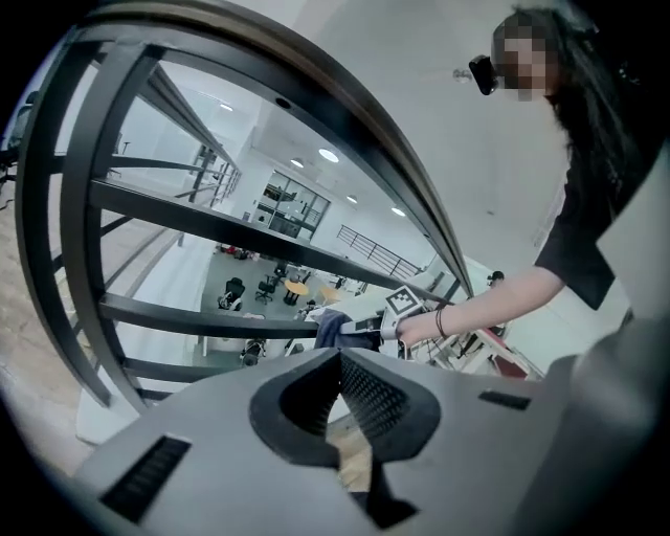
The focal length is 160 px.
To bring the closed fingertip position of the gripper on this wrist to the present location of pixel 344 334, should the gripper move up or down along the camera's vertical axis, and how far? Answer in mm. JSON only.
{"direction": "down", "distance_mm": 110}

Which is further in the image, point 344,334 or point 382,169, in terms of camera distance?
point 344,334

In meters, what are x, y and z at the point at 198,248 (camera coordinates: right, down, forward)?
(-1.370, -0.192, 1.234)

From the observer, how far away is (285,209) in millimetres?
7966

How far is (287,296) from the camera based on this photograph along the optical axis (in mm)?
6369

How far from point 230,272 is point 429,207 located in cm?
737.2

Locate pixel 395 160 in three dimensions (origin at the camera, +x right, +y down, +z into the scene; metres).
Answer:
(0.095, -0.183, 0.229)

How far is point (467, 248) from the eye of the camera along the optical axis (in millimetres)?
4692

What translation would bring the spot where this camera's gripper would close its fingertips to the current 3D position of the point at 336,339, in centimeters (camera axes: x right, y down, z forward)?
(-1.4, 12.5, 26.3)

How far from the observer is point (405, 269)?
655.7cm

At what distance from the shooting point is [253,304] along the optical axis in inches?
202.70

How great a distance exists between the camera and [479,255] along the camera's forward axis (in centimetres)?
442.6

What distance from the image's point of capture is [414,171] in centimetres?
25.5

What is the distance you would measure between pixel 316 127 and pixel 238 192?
26.951ft

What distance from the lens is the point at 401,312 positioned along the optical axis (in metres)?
0.313

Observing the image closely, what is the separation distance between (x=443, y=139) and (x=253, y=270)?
837.4 cm

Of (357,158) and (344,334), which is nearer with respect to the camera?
(357,158)

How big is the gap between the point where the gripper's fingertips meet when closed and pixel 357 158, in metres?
0.268

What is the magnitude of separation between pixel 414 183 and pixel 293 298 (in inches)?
259.80

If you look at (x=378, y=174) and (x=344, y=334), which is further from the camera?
(x=344, y=334)

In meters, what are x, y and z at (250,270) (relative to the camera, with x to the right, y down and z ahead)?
(-4.187, 0.111, 6.915)

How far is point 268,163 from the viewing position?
20.346 ft

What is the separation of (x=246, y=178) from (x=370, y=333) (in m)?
8.306

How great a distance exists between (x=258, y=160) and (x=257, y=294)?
19.529ft
